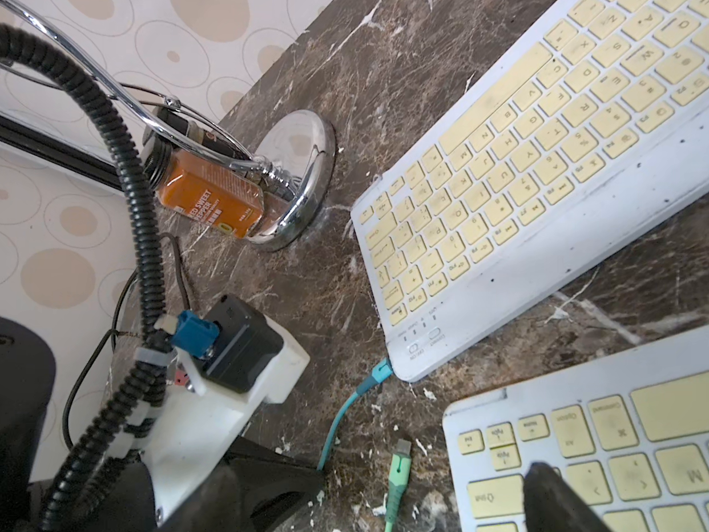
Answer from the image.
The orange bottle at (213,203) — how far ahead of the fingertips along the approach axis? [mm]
274
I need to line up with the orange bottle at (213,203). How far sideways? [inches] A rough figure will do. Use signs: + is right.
-6
